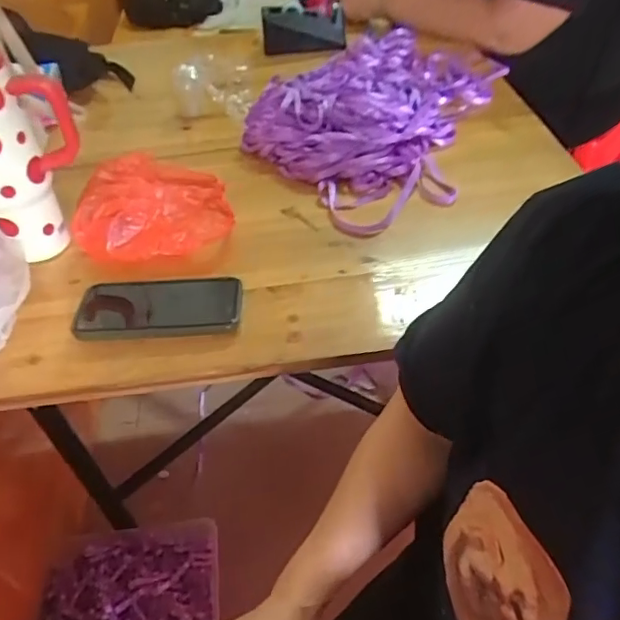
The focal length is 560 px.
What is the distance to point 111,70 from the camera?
1.007 m

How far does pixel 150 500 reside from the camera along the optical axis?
4.090 feet

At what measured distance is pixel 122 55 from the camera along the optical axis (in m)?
1.014

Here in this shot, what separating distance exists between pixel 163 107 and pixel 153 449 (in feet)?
2.596

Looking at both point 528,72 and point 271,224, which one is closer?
point 271,224

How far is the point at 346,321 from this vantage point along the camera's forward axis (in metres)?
0.566

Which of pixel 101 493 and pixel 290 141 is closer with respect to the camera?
pixel 290 141

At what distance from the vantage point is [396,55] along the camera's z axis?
0.961 metres

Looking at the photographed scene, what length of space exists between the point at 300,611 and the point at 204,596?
0.649 meters

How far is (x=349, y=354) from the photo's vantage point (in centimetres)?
53.4

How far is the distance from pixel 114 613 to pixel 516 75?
3.664 feet

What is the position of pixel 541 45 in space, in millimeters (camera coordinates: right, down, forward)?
(404, -462, 986)

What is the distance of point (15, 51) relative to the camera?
2.465ft

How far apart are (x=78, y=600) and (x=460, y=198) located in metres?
0.903

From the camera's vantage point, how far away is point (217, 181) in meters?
0.739

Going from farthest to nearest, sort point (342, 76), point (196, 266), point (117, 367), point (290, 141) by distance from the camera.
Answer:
point (342, 76), point (290, 141), point (196, 266), point (117, 367)

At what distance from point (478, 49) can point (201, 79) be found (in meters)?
0.489

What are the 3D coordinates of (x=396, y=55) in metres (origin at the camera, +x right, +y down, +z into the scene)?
(0.147, -0.433, 0.961)

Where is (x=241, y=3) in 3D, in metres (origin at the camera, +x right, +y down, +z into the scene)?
(-0.218, -0.978, 1.801)

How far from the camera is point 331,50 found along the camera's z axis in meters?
0.999

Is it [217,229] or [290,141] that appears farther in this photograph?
[290,141]

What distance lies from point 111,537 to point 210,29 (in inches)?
54.24

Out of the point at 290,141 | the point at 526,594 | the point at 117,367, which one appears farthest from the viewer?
the point at 290,141
